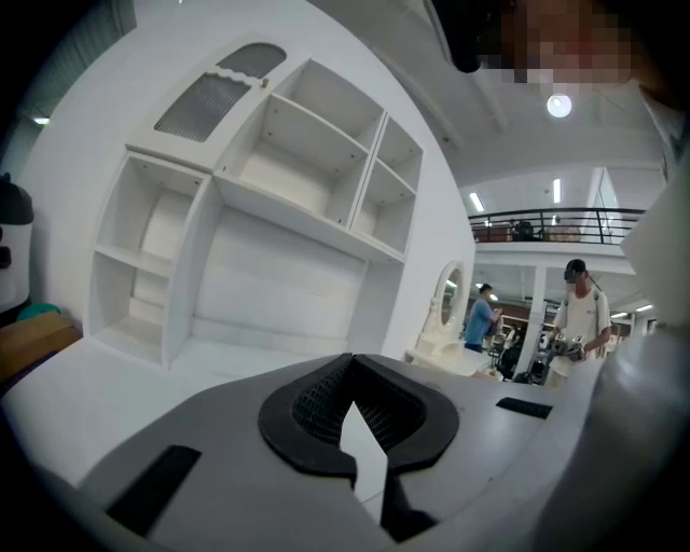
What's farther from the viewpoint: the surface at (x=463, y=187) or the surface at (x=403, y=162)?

surface at (x=463, y=187)

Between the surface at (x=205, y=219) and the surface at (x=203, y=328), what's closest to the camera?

surface at (x=205, y=219)

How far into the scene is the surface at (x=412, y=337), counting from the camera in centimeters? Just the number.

115.7

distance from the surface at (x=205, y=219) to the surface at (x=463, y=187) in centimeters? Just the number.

574.6

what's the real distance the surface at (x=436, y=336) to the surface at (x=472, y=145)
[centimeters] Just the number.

542.8

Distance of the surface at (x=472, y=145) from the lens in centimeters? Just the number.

319.7

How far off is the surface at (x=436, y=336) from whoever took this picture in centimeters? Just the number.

122.7

